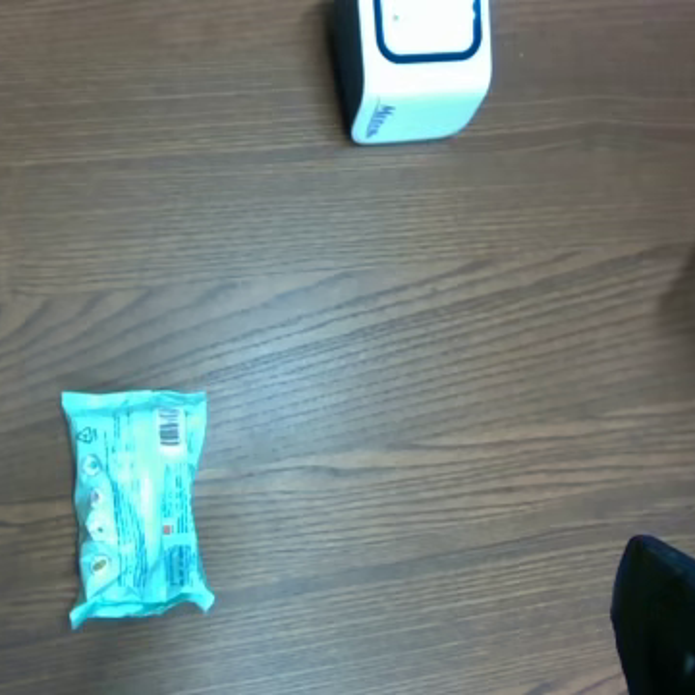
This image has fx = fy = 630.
What's the sideways correction so the jaws line up with the packet at x=138, y=431?
Answer: Left: 3.2 in
Would the packet at x=138, y=431 remain out ahead of the end effector after it moves 4 in forward?
Answer: Yes
